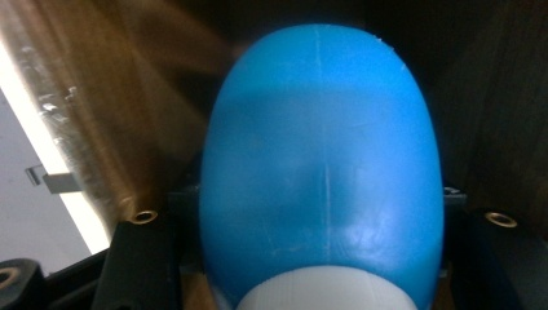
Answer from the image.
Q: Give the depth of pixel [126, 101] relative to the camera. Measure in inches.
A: 2.6 inches
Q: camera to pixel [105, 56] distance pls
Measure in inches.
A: 2.4 inches
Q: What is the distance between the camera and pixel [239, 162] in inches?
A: 2.7 inches
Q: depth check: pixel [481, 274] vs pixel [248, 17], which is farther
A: pixel [248, 17]
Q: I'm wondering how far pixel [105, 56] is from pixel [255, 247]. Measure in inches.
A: 2.1 inches
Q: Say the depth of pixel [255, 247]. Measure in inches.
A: 2.6 inches
